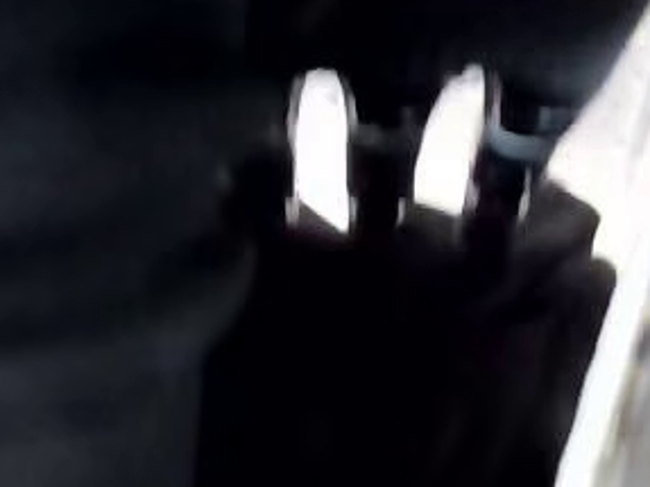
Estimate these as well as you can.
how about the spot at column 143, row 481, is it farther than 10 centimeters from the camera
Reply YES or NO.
NO.

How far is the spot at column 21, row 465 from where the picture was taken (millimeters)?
63 millimeters.

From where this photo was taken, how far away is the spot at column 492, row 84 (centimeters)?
11.2 centimeters.

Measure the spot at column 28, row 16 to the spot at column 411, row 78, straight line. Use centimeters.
5.7 centimeters.

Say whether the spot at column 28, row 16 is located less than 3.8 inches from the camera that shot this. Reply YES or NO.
YES.

